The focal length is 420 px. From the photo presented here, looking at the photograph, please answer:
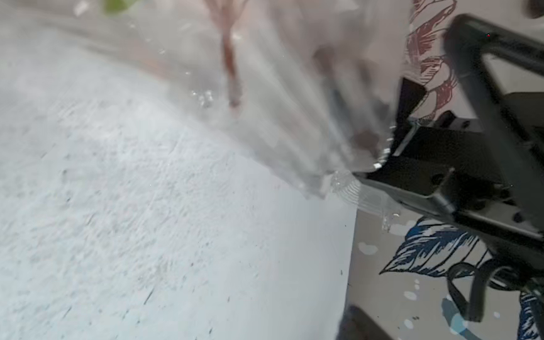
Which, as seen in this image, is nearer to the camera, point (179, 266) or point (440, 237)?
point (179, 266)

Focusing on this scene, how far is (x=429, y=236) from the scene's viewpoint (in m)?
0.72

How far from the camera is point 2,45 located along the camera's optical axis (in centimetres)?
11.3

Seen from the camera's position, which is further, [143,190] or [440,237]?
[440,237]

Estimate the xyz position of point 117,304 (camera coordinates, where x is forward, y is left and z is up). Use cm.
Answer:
(19.8, 7.2, -5.8)

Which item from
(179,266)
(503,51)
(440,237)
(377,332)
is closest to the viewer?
(377,332)

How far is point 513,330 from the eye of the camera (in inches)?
27.20

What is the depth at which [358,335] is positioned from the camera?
0.331 feet

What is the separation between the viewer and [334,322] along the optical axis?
2.178 ft

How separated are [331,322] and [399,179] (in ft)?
1.33

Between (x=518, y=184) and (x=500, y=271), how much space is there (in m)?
0.10

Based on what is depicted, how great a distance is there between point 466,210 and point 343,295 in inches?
18.11

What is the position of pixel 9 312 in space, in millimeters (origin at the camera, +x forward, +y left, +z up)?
(140, 91, -47)

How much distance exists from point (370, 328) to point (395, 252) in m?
0.66

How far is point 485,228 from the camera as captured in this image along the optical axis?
0.25 meters

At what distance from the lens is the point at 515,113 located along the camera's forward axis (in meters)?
0.20

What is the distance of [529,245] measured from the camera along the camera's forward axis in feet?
0.74

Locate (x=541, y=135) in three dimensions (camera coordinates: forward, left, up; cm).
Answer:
(22.1, -11.1, 1.8)

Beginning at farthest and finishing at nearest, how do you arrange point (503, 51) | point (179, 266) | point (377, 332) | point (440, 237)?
point (440, 237)
point (179, 266)
point (503, 51)
point (377, 332)

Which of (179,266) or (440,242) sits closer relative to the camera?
(179,266)

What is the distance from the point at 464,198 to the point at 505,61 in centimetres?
8.1

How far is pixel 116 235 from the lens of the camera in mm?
187

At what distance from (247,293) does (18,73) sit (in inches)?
10.18
